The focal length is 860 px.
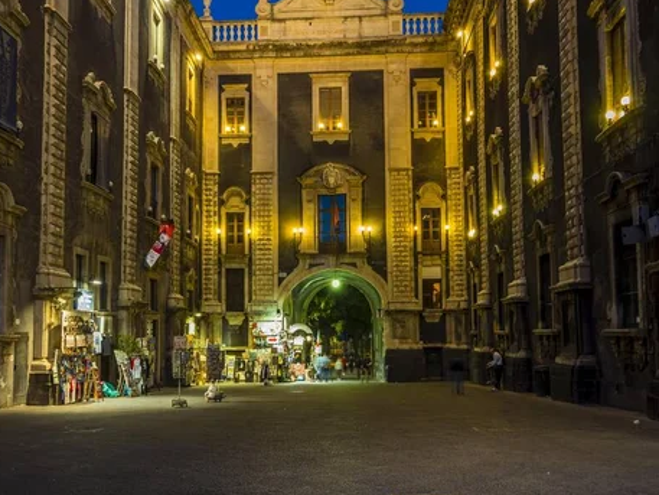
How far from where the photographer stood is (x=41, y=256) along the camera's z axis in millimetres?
18871

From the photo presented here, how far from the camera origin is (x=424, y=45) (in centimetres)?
3809

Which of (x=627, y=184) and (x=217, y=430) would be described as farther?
(x=627, y=184)

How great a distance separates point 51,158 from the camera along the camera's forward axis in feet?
63.4

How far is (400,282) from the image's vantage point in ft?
122

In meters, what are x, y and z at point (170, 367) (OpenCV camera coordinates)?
(-5.46, 4.12, 29.32)

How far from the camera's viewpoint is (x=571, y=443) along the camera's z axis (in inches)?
451

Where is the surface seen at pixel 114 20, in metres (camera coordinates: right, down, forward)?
(-6.28, -6.62, 24.83)

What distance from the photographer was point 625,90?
55.2 ft

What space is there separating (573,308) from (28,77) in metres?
13.0

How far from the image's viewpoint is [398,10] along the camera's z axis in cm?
3883

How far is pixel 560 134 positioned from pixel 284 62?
19.7 meters

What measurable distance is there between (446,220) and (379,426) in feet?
79.2

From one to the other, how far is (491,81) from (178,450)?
21945 mm

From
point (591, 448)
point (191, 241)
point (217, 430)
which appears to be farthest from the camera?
point (191, 241)

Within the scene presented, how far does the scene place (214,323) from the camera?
122 feet

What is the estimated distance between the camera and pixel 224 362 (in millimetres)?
34452

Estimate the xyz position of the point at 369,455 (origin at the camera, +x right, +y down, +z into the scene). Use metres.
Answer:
(0.48, 2.49, 10.29)

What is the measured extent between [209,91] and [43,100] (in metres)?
19.4

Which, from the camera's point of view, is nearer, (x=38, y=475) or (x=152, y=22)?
(x=38, y=475)

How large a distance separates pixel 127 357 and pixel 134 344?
0.74 m

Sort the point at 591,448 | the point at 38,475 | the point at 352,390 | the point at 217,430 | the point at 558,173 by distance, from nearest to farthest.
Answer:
the point at 38,475, the point at 591,448, the point at 217,430, the point at 558,173, the point at 352,390

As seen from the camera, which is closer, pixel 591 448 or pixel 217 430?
pixel 591 448
